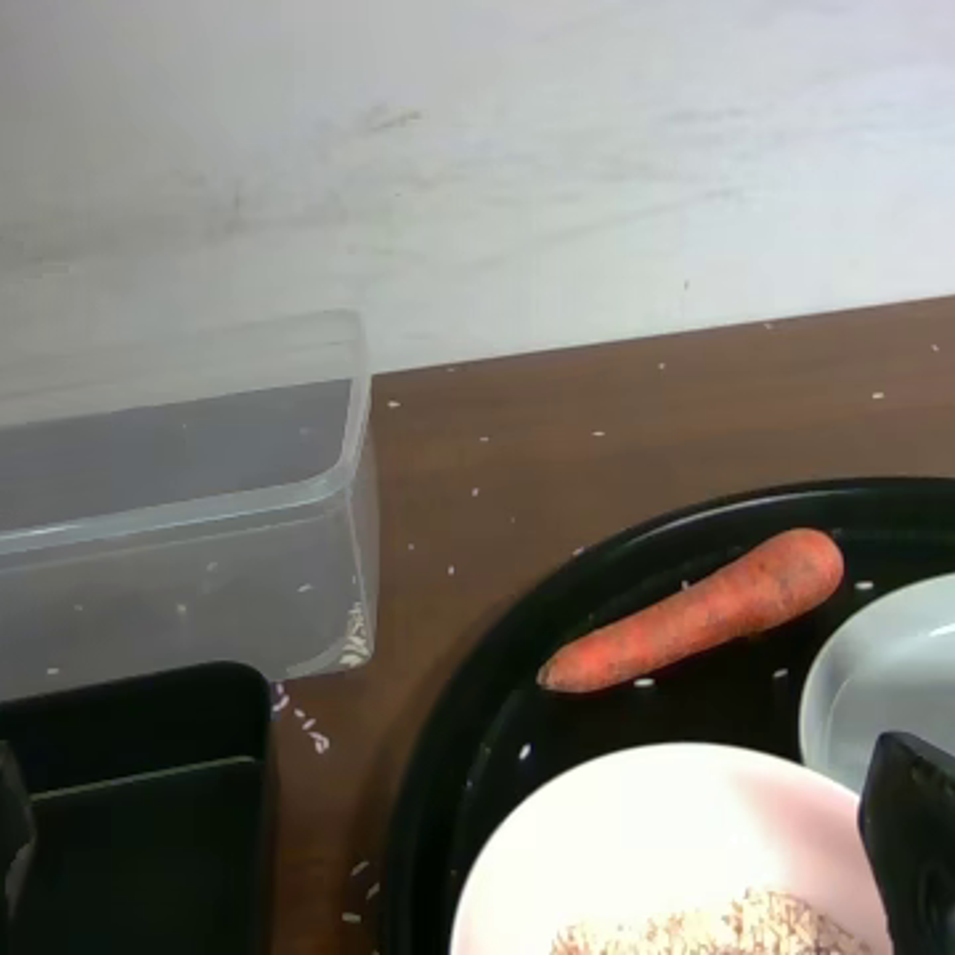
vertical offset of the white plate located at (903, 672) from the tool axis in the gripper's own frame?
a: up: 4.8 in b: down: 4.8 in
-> b
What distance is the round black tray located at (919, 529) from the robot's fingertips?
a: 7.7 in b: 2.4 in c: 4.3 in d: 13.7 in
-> d
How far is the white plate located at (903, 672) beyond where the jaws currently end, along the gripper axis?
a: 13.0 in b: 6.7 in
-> b
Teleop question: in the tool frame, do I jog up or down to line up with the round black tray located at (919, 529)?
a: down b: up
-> a
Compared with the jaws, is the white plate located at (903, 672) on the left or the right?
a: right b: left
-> a
